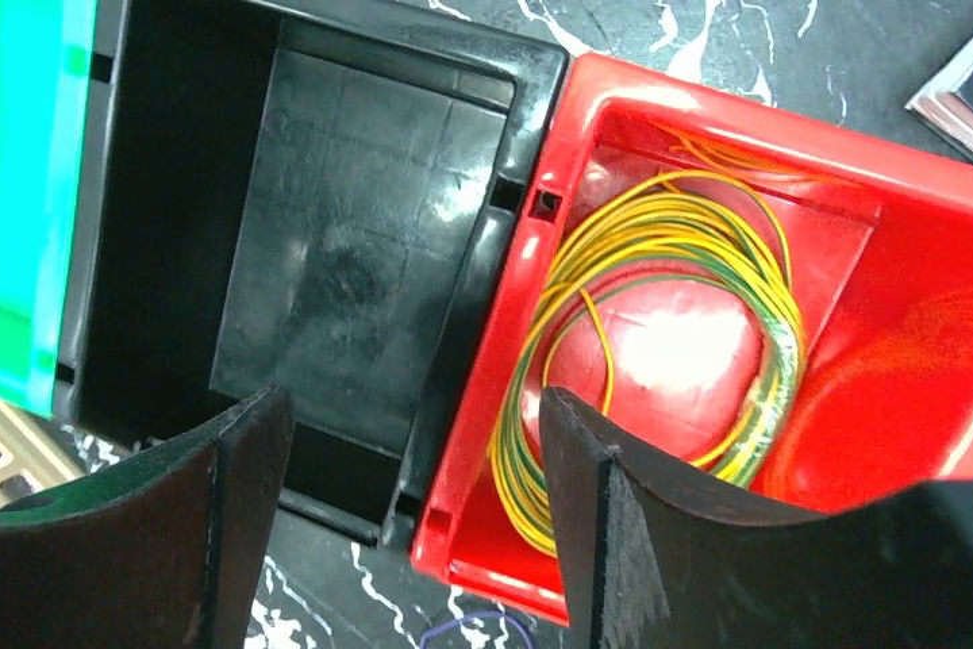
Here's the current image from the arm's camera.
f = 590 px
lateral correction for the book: Right by 158 mm
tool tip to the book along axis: 72 mm
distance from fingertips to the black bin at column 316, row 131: 128 mm
